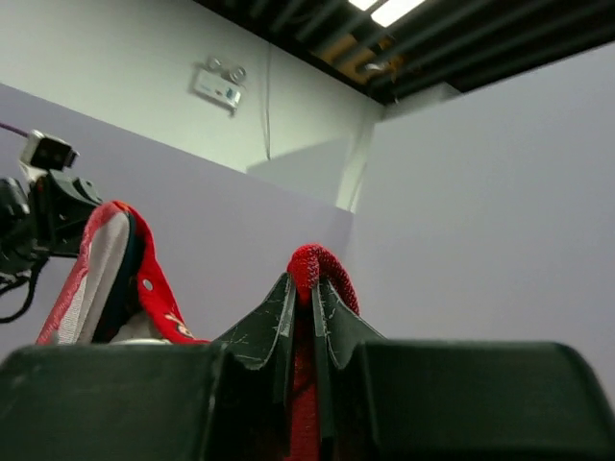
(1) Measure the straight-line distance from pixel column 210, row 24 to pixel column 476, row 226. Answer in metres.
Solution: 1.937
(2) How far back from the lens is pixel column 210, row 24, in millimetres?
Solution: 2046
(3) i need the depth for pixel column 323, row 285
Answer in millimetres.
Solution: 125
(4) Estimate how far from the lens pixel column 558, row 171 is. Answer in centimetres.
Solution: 58.4
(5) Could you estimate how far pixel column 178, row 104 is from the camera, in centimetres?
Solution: 197.4
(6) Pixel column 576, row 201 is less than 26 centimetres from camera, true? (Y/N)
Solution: N
